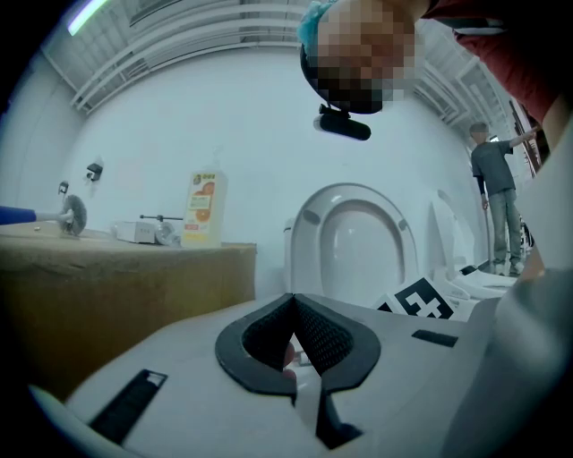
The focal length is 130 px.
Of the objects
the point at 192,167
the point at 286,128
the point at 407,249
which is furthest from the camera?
the point at 286,128

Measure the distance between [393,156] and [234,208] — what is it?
0.94 m

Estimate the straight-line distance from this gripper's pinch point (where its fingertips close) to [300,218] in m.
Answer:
0.19

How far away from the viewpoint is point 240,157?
53.7 cm

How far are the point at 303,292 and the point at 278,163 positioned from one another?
1.683ft

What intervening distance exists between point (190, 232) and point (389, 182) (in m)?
0.88

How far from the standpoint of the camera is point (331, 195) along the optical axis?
0.31 metres

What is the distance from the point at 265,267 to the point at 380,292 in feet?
1.24

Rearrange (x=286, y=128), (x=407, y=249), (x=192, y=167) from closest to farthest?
(x=407, y=249) < (x=192, y=167) < (x=286, y=128)

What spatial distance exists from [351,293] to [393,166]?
0.78 meters

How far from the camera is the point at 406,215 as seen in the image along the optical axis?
1.960ft

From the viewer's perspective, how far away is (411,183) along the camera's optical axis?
636 millimetres

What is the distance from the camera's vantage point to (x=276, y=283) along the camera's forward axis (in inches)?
18.94

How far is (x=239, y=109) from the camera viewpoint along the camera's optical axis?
1.903 feet

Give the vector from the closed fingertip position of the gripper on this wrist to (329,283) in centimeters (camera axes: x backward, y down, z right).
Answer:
(-16.1, 6.5, 7.8)

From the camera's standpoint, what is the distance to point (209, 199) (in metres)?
0.31

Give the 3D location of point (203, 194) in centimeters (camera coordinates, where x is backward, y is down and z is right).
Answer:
(-30.7, -8.6, -22.1)

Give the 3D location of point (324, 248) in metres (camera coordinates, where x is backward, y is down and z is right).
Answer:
(-0.286, 0.044, 0.075)

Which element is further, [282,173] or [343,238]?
[282,173]

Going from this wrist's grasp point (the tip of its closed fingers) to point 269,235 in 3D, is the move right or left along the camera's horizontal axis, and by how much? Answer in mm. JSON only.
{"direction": "left", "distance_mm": 87}

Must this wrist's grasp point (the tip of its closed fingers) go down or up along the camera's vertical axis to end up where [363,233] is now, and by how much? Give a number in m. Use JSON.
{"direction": "up", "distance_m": 0.041}

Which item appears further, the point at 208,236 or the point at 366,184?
the point at 366,184

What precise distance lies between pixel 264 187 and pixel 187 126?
616mm

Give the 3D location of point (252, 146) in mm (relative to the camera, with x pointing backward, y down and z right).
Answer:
(-552, -376, -170)

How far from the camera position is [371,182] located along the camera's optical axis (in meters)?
0.59

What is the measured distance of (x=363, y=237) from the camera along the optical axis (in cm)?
30.6

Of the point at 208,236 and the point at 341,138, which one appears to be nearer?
the point at 208,236
